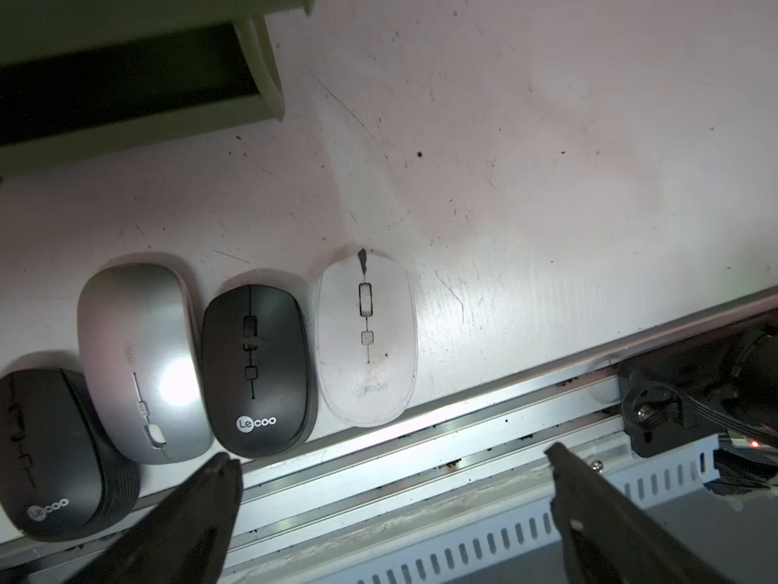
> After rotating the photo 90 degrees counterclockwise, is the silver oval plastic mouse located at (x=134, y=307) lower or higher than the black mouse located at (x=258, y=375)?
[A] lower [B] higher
A
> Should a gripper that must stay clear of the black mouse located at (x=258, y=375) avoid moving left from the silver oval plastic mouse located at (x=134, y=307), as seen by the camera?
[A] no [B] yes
A
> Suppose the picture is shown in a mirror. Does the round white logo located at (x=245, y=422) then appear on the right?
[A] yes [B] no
A
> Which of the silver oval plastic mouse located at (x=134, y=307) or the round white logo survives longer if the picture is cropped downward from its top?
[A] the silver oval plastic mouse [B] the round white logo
B
